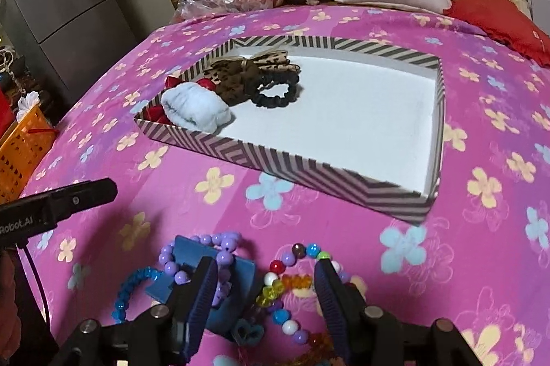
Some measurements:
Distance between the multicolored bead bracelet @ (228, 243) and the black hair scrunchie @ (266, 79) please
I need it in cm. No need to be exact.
roughly 23 centimeters

